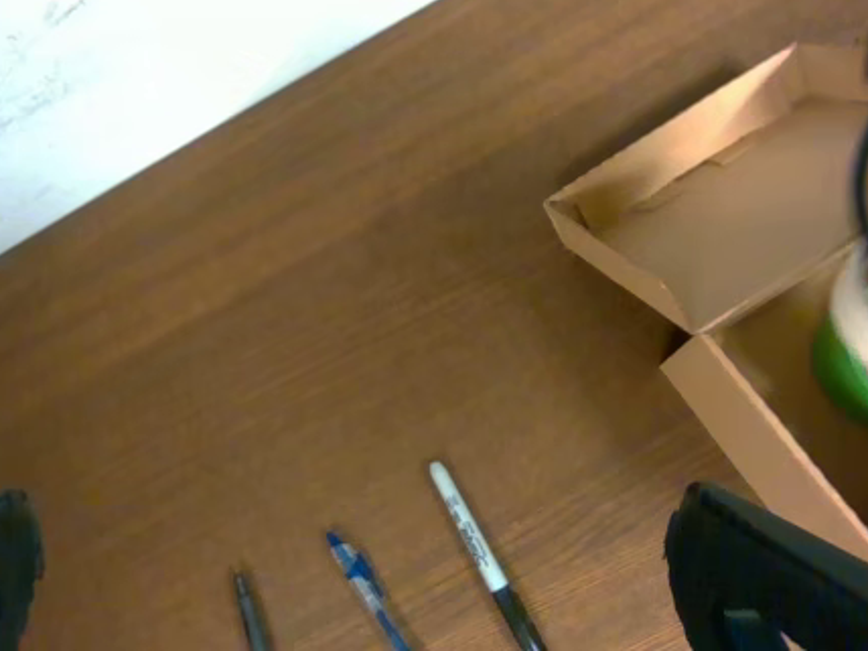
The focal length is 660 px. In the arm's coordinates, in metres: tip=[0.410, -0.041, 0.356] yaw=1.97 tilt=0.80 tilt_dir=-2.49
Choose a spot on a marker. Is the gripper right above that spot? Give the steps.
Marker: at (473, 540)
Where the gripper would land: (495, 506)
Gap right in the image ≈ -0.014 m
Gap up in the image ≈ -0.021 m
Image right, in the arm's axes = (cos(yaw), sin(yaw)) = (cos(1.97), sin(1.97)) = (-0.389, 0.921)
Image up, in the arm's axes = (-sin(yaw), cos(yaw)) = (-0.921, -0.389)
Move = gap right · image right + gap up · image up = -0.014 · (-0.389, 0.921) + (-0.021) · (-0.921, -0.389) = (0.025, -0.005) m
Goal = tip + move = (0.410, -0.041) + (0.025, -0.005) = (0.435, -0.046) m
Length of the move = √(0.025² + (-0.005)²) = 0.025 m
Lined up (within 0.02 m)? 0.025 ≥ 0.02, so no
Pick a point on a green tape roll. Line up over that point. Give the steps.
Green tape roll: at (852, 386)
Where the gripper would land: (495, 506)
Gap right in the image ≈ 0.202 m
Gap up in the image ≈ 0.065 m
Image right, in the arm's axes = (cos(yaw), sin(yaw)) = (cos(1.97), sin(1.97)) = (-0.389, 0.921)
Image up, in the arm's axes = (-sin(yaw), cos(yaw)) = (-0.921, -0.389)
Move = gap right · image right + gap up · image up = 0.202 · (-0.389, 0.921) + 0.065 · (-0.921, -0.389) = (-0.138, 0.161) m
Goal = tip + move = (0.410, -0.041) + (-0.138, 0.161) = (0.272, 0.120) m
Length of the move = √((-0.138)² + 0.161²) = 0.212 m
Lined up already (within 0.02 m)? 0.212 ≥ 0.02, so no
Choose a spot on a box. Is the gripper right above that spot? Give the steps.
Box: at (708, 218)
Where the gripper would land: (495, 506)
Gap right in the image ≈ 0.139 m
Gap up in the image ≈ 0.166 m
Image right, in the arm's axes = (cos(yaw), sin(yaw)) = (cos(1.97), sin(1.97)) = (-0.389, 0.921)
Image up, in the arm's axes = (-sin(yaw), cos(yaw)) = (-0.921, -0.389)
Move = gap right · image right + gap up · image up = 0.139 · (-0.389, 0.921) + 0.166 · (-0.921, -0.389) = (-0.207, 0.063) m
Goal = tip + move = (0.410, -0.041) + (-0.207, 0.063) = (0.203, 0.022) m
Length of the move = √((-0.207)² + 0.063²) = 0.216 m
Lined up (within 0.02 m)? 0.216 ≥ 0.02, so no
